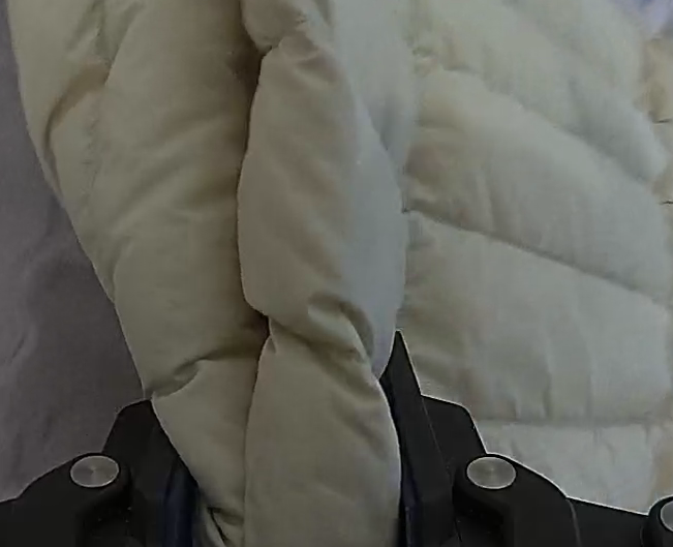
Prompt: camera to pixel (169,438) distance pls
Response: Around 88 mm.

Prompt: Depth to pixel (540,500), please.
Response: The depth is 74 mm.

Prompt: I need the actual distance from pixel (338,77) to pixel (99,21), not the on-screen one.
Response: 50 mm

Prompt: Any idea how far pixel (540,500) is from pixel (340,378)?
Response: That's roughly 31 mm.

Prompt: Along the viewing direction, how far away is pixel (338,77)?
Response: That's 92 mm.

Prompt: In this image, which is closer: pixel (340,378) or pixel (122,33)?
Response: Pixel (340,378), I think.

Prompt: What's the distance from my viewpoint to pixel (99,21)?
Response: Its depth is about 106 mm.

